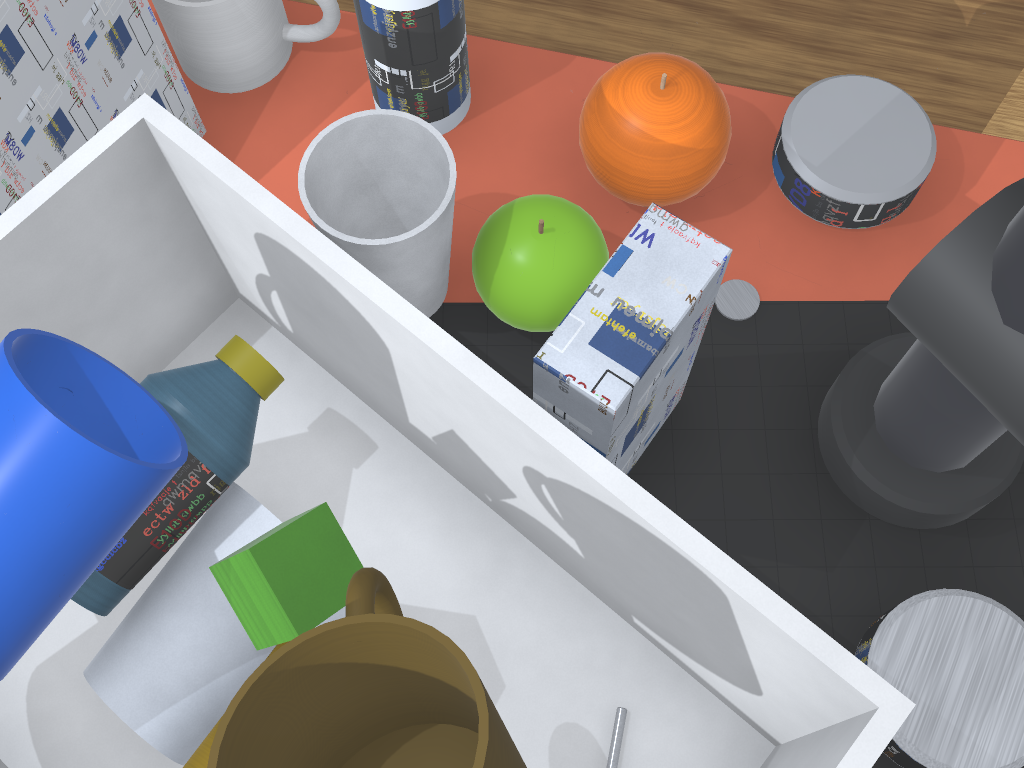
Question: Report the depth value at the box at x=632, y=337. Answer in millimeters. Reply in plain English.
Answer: 430 mm from the camera.

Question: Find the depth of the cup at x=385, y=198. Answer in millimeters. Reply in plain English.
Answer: Around 592 mm.

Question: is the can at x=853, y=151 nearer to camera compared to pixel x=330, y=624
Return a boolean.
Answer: false

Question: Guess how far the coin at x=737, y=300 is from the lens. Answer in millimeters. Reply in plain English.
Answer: Estimated at 616 mm.

